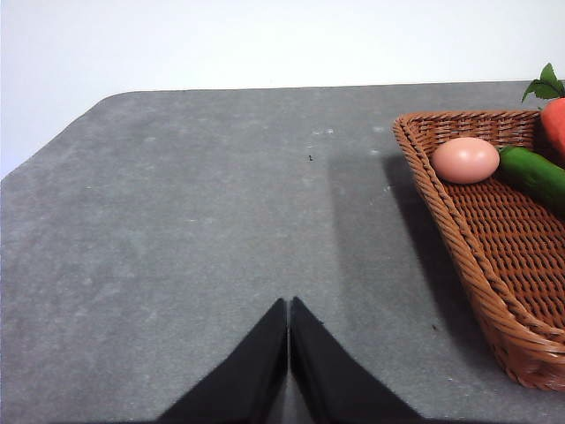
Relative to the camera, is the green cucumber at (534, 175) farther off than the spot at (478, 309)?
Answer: yes
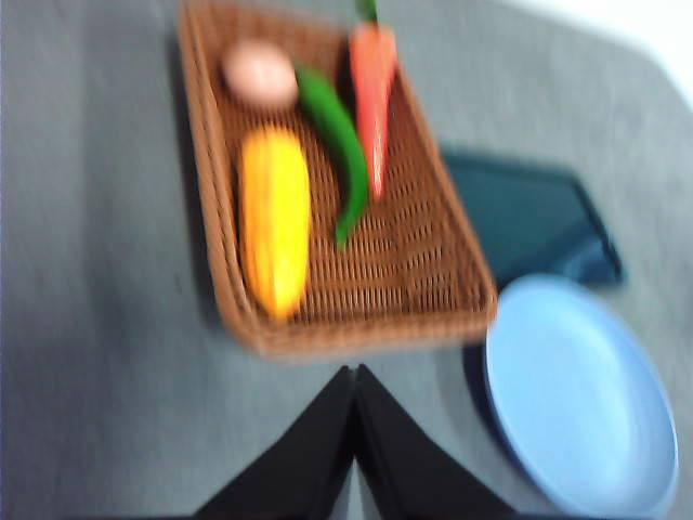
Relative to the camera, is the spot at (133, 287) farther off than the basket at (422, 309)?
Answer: no
